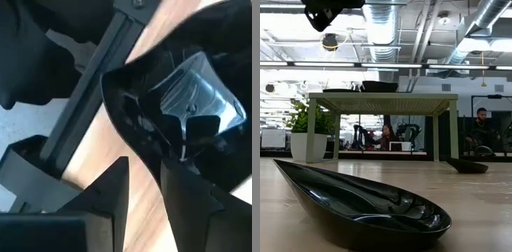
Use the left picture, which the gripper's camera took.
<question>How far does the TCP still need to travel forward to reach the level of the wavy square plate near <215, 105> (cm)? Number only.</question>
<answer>3</answer>
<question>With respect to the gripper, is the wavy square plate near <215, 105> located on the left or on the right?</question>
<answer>right</answer>
